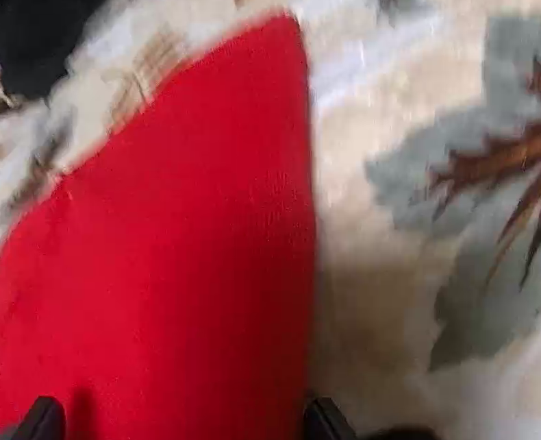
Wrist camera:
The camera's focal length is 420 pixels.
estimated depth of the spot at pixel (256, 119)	0.172 m
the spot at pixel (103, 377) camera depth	0.126 m
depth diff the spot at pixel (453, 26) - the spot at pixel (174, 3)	-0.145 m
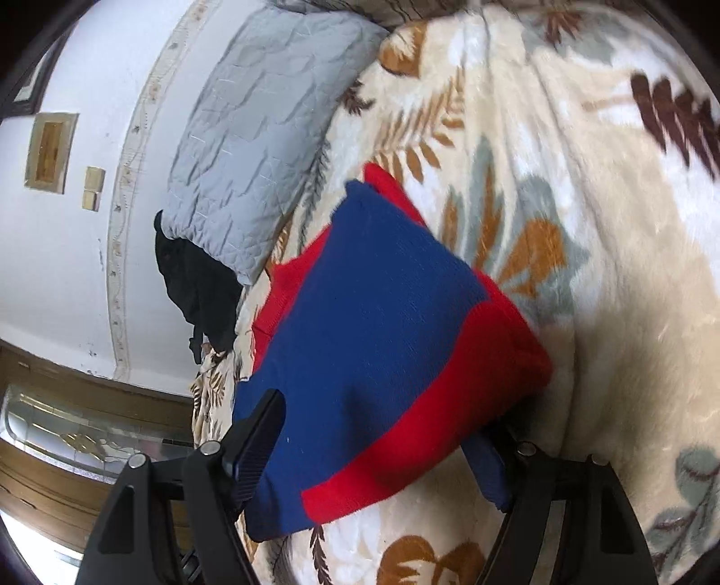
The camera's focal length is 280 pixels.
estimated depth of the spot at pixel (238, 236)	0.444 m
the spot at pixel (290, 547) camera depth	0.220 m
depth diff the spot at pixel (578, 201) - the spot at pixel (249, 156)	-0.308 m
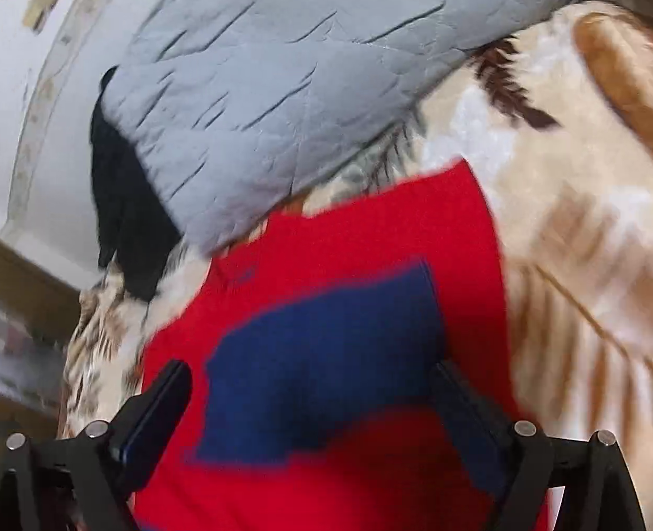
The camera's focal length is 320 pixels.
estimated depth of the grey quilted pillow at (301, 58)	0.248 m
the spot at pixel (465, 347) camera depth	0.148 m
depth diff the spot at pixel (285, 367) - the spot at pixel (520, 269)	0.050 m
